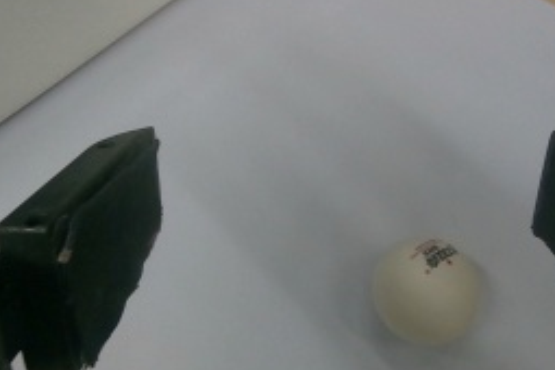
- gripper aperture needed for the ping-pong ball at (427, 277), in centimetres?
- The estimated width of the ping-pong ball at (427, 277) is 3.8 cm.
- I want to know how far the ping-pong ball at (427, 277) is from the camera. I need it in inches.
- The camera sees the ping-pong ball at (427, 277) at a depth of 6.6 in.
